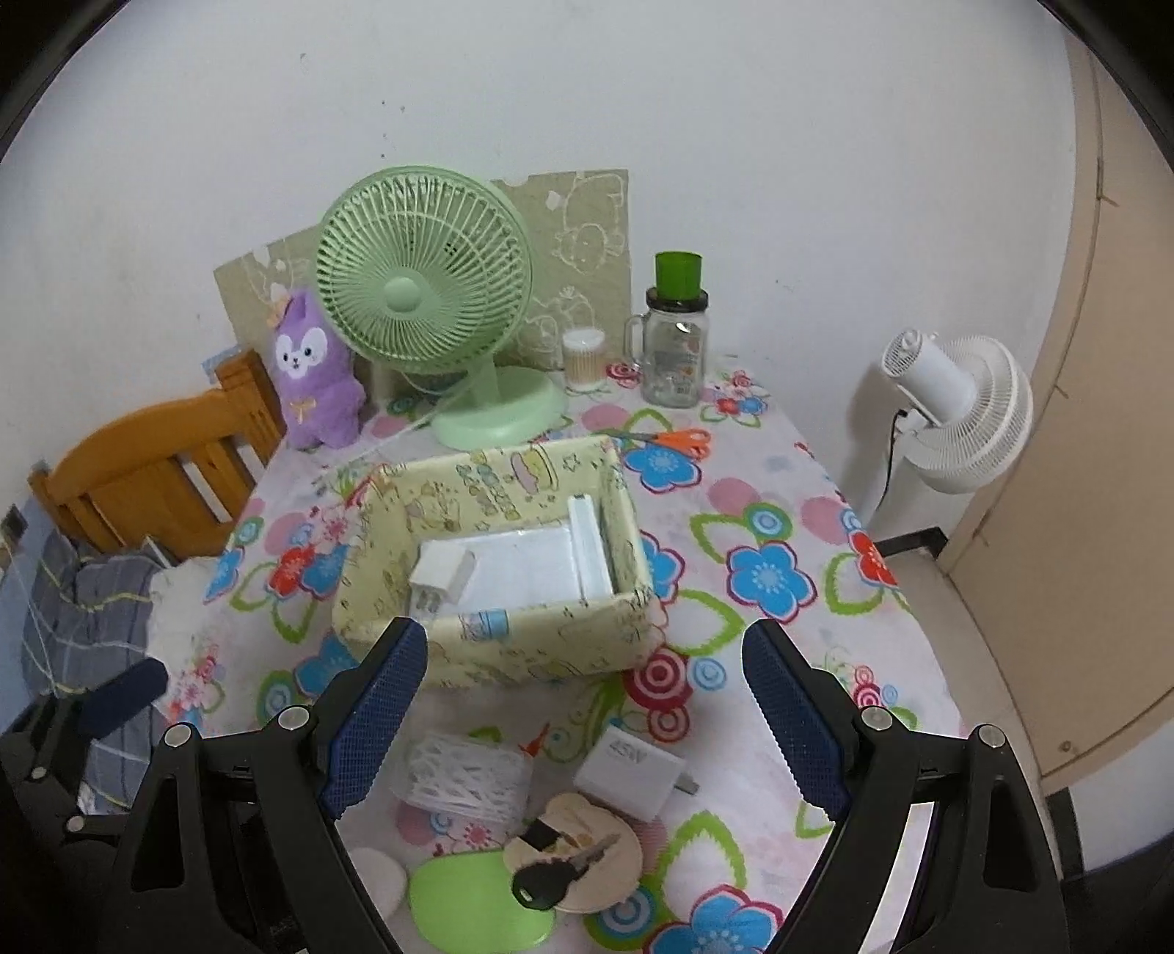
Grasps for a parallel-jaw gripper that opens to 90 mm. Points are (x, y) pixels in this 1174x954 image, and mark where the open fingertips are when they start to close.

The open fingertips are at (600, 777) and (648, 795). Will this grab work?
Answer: No

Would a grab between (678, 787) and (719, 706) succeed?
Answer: No

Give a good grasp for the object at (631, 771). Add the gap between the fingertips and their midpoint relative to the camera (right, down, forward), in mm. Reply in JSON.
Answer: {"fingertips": [[577, 751], [682, 803]], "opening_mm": 77, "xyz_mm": [29, 176, 250]}

